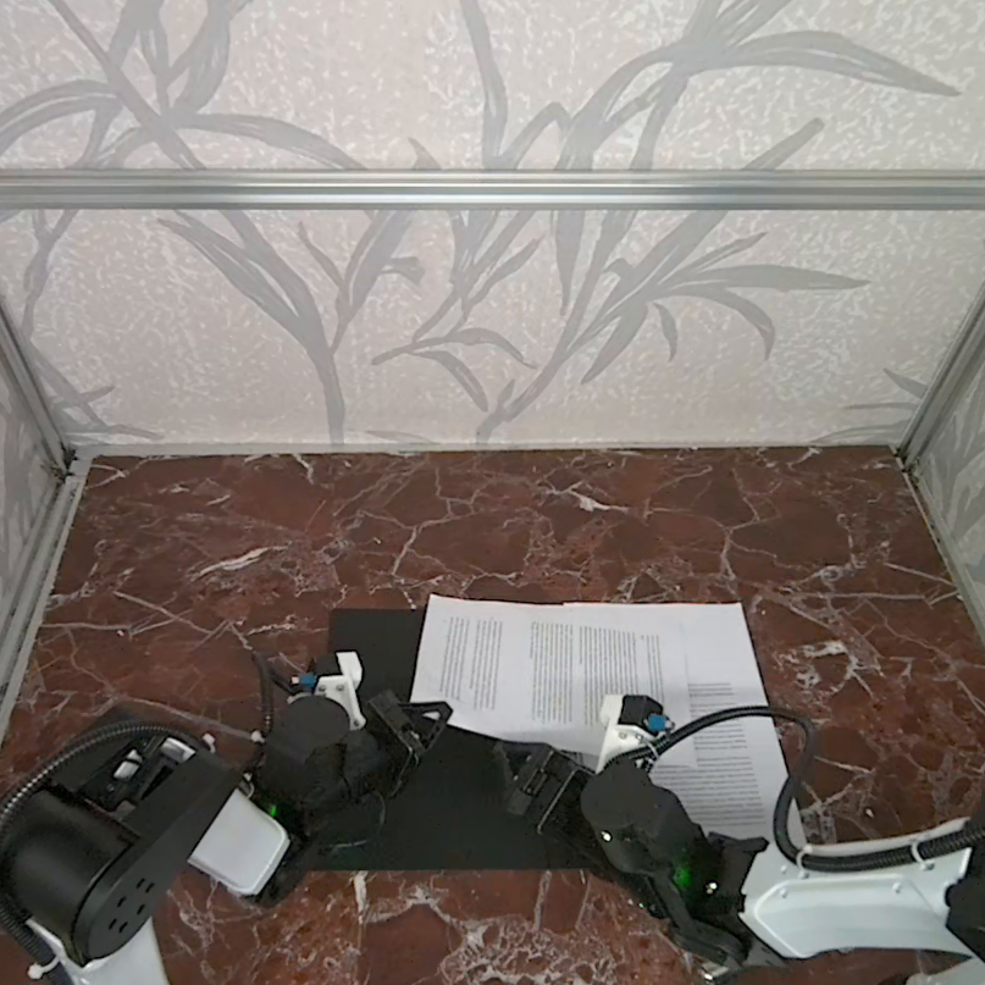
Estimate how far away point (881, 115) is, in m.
0.931
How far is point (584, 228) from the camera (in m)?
1.031
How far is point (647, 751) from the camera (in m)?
0.777
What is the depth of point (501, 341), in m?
1.149
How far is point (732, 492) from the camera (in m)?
1.200
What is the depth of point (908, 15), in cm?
85.7
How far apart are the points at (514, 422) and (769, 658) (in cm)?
46.0
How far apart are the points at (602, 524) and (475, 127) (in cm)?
50.2
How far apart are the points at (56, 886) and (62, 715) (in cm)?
55.4
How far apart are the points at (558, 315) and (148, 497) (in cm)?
58.4
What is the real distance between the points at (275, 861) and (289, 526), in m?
0.536
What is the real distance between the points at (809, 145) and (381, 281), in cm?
49.4
